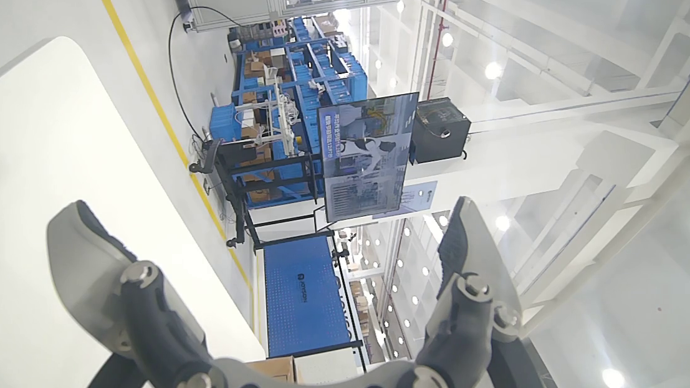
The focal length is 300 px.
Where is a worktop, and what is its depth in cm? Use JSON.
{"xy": [25, 179], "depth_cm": 20.6}
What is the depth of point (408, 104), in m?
2.537
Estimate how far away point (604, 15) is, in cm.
316.9
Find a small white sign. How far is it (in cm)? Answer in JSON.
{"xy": [424, 194], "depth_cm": 395.6}
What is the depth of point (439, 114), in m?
3.712
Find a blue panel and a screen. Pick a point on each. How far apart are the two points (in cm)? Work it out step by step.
Blue panel: pixel (306, 291), depth ≈ 373.8 cm
Screen: pixel (365, 162), depth ≈ 285.2 cm
Difference across the image ≈ 164.7 cm
Depth difference = 373.8 − 285.2 = 88.6 cm
Total distance = √(difference across the image² + depth difference²) = √(164.7² + 88.6²) = 187.0 cm
